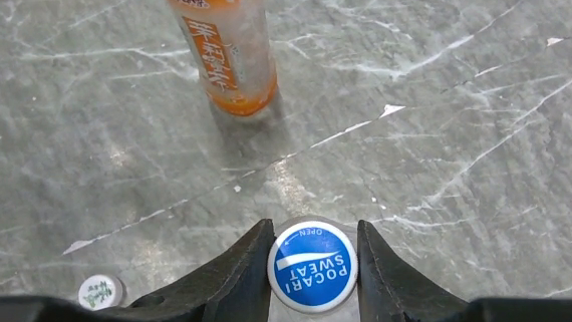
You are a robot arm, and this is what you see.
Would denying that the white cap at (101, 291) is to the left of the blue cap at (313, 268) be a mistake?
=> yes
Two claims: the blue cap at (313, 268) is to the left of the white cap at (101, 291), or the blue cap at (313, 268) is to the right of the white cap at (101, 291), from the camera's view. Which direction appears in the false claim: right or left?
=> left
